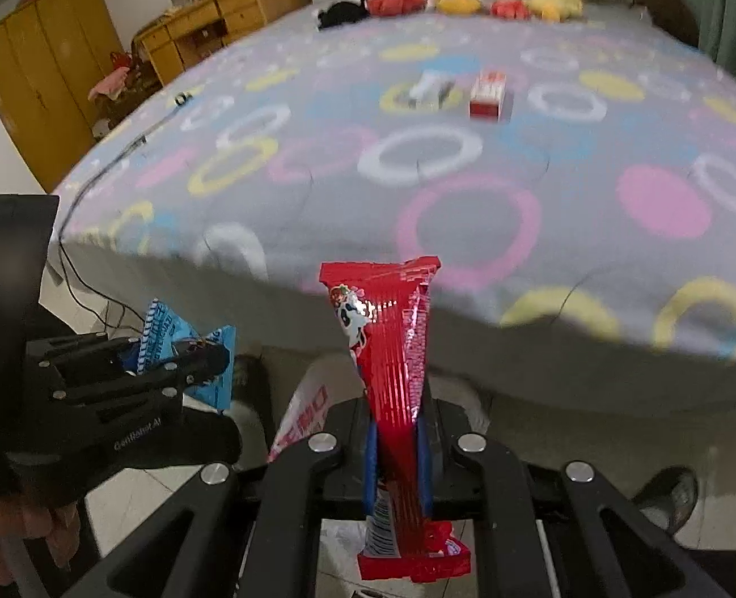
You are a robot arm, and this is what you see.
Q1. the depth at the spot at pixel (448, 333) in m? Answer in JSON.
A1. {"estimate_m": 0.249}

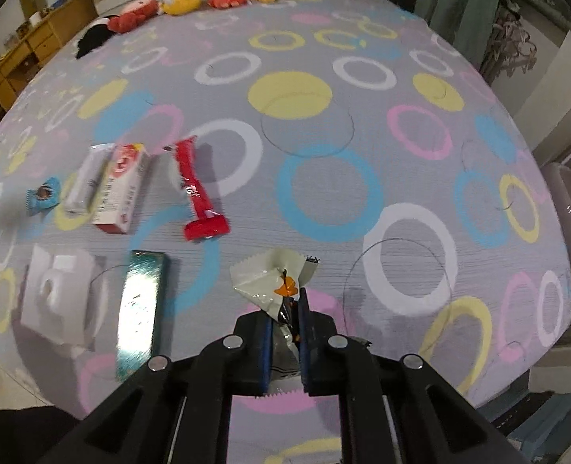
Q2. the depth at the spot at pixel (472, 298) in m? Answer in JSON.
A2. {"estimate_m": 0.183}

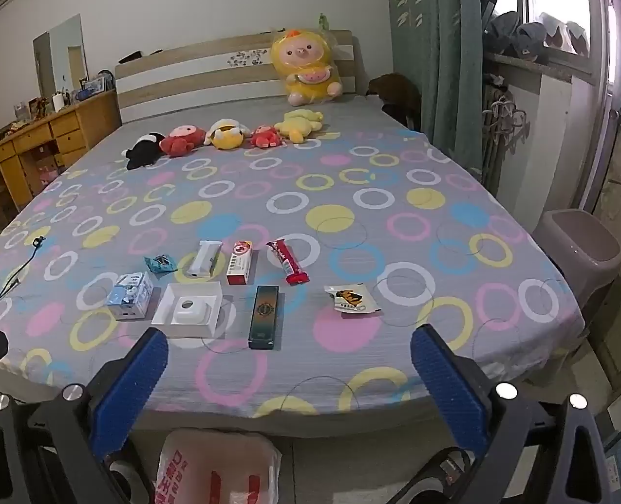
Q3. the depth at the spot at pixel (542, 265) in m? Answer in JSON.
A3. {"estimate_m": 0.506}

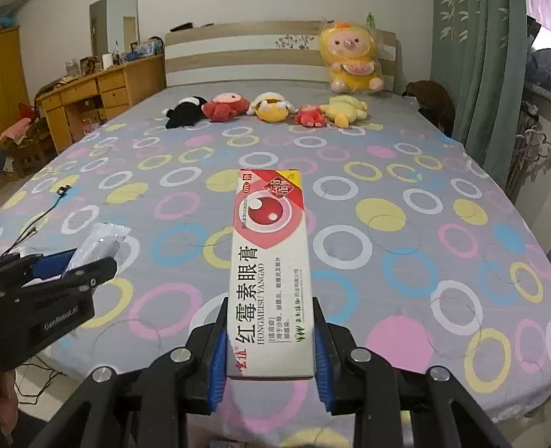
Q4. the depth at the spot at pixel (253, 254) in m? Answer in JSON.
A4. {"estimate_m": 0.107}

